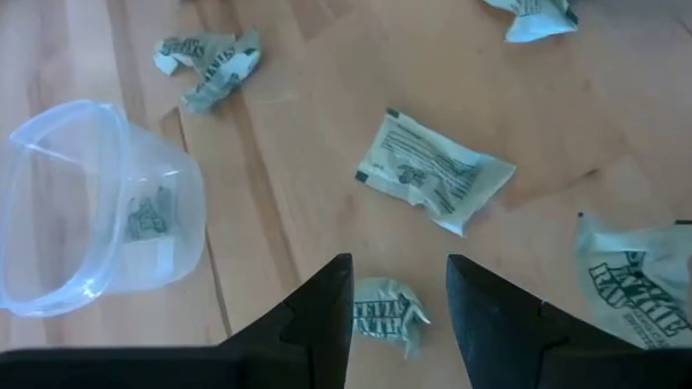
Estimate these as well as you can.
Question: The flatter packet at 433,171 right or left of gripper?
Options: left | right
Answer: right

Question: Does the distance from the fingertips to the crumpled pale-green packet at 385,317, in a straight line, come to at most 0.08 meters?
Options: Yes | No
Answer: Yes

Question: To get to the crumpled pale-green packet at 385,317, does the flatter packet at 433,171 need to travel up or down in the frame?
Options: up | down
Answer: down

